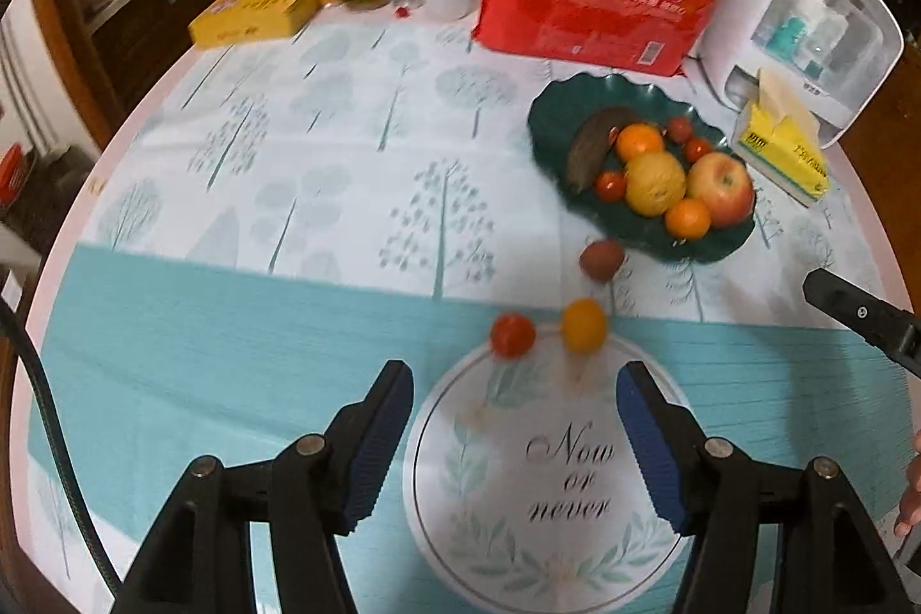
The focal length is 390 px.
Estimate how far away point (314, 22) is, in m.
0.43
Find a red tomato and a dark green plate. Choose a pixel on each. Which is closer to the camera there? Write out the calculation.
Red tomato: pixel (513, 333), depth ≈ 24.1 cm
Dark green plate: pixel (563, 105), depth ≈ 37.2 cm
Compare the depths: 24.1 < 37.2
Answer: red tomato
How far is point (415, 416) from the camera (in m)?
0.23
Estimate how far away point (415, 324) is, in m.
0.26
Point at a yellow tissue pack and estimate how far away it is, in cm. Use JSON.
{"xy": [776, 130], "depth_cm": 37.4}
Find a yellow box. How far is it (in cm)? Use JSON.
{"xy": [268, 12], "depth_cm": 36.3}
